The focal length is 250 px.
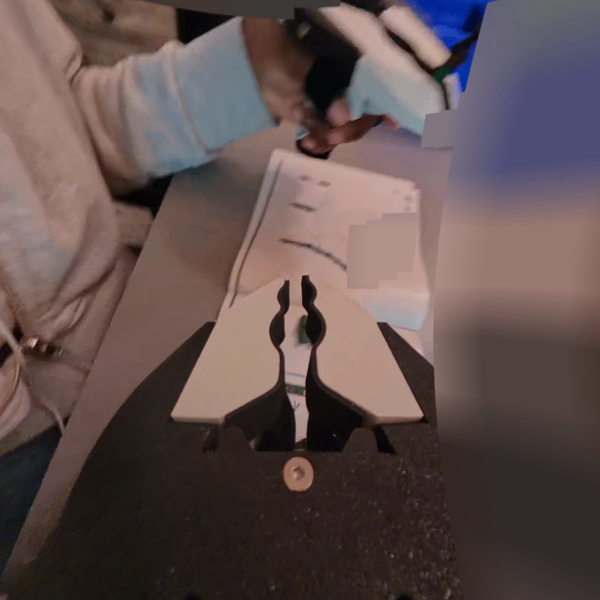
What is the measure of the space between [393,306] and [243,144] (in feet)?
0.84

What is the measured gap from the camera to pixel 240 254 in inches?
9.34

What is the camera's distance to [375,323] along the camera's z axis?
3.69 inches

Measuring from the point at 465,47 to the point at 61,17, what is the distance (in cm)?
255.3

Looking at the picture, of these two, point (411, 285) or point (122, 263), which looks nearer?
point (411, 285)

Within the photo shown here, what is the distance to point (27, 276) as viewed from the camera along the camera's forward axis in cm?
17.5

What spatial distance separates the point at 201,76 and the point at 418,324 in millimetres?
272

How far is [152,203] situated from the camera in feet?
1.09

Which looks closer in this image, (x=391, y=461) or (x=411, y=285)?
(x=391, y=461)

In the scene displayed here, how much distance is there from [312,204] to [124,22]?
2.35m

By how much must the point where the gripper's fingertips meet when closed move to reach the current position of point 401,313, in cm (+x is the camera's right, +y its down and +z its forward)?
(9.4, 2.3, 8.7)

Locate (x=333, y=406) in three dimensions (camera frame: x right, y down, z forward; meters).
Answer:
(0.009, 0.029, 0.068)

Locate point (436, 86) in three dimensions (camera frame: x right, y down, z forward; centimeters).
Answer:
(6.9, -10.8, 12.7)

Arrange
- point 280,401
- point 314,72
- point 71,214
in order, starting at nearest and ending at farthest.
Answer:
1. point 280,401
2. point 314,72
3. point 71,214

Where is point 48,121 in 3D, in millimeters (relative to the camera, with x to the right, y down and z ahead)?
(-177, -125, 177)

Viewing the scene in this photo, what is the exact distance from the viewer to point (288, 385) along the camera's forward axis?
0.654ft

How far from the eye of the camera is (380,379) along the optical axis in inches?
2.87

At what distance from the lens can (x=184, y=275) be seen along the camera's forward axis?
225mm

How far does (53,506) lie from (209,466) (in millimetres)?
190

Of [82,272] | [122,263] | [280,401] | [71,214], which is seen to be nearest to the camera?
[280,401]

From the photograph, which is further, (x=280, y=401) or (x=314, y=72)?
(x=314, y=72)

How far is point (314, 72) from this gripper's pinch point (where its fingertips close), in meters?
0.13

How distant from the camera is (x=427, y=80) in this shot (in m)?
0.13

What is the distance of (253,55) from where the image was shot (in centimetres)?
18.2

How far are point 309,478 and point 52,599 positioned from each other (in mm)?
40

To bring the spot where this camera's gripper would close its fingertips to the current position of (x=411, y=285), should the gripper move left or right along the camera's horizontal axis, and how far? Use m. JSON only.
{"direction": "right", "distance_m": 0.108}

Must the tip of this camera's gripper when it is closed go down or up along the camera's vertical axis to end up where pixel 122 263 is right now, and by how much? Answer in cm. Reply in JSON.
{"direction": "up", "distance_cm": 2.9}
